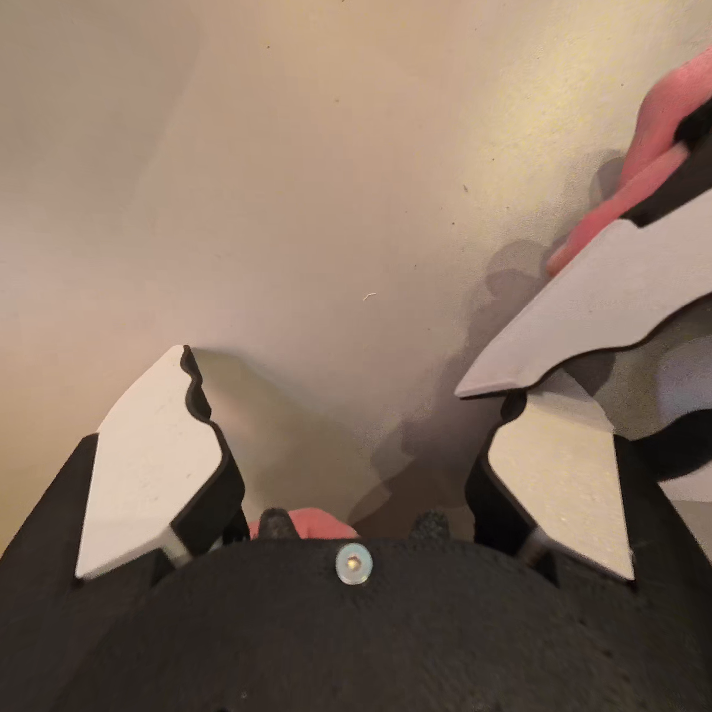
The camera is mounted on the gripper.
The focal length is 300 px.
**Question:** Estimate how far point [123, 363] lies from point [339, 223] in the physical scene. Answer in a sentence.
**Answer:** From point [339, 223] to point [123, 363] it is 4.5 inches.

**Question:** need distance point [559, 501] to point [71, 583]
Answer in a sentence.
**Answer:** The distance separating point [559, 501] and point [71, 583] is roughly 3.6 inches.

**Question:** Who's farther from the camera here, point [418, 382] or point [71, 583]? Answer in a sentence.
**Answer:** Depth comparison of point [418, 382] and point [71, 583]: the farther is point [418, 382].

